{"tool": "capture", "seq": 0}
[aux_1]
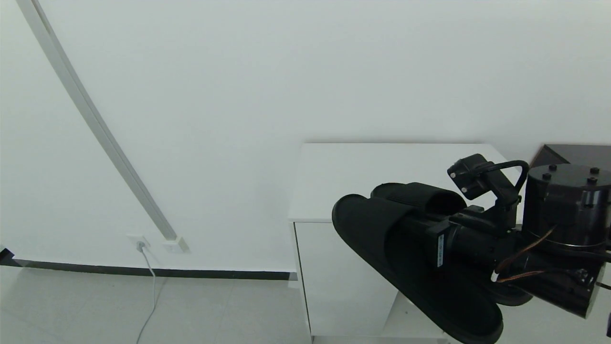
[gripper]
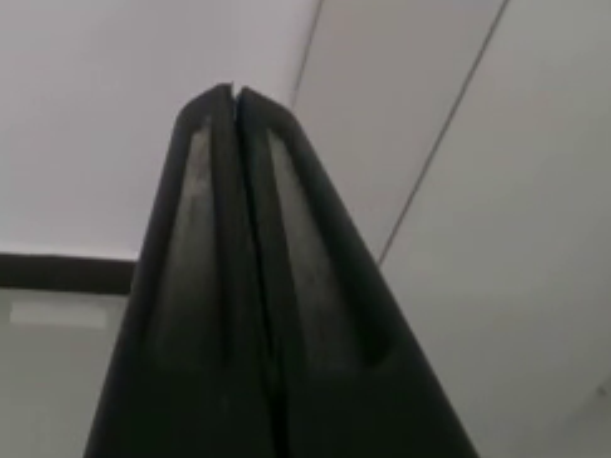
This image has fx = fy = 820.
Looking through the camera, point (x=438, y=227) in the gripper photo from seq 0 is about 17.2 in away.
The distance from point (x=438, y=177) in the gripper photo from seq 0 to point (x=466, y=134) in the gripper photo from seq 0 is 1.1 in.
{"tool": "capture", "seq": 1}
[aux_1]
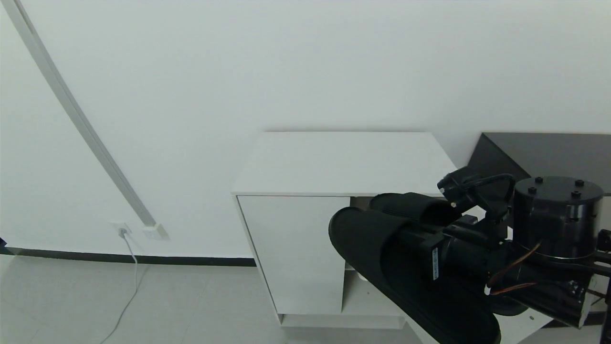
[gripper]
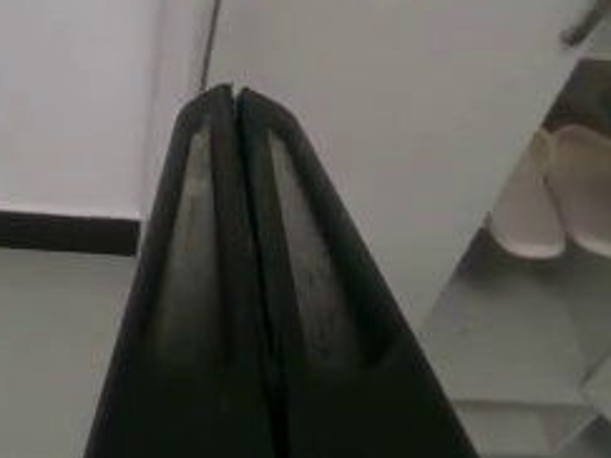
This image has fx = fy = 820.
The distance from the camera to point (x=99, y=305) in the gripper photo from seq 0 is 33.2 in.
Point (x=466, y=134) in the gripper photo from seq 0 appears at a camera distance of 15.0 in.
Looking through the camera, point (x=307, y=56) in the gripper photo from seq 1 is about 16.4 in away.
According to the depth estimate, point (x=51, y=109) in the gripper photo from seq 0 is 25.7 in from the camera.
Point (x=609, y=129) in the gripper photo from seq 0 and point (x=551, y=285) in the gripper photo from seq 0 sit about 5.2 in from each other.
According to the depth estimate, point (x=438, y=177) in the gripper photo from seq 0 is 15.9 in from the camera.
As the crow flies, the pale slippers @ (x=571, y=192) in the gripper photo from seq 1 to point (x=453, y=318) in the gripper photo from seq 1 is 7.3 in.
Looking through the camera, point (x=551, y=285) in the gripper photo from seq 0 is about 19.8 in away.
